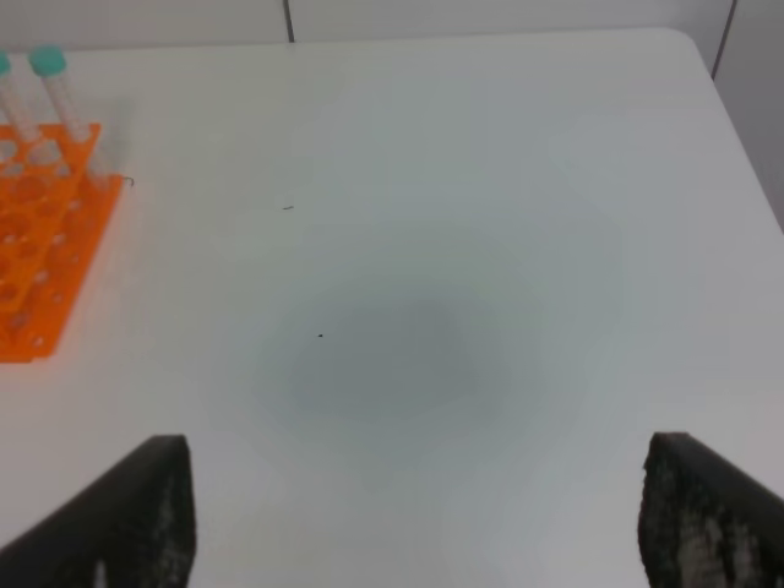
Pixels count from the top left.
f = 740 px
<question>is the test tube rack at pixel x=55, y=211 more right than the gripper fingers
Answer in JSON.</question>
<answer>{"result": false}</answer>
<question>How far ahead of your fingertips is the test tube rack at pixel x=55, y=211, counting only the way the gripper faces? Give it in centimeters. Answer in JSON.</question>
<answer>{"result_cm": 37.1}</answer>
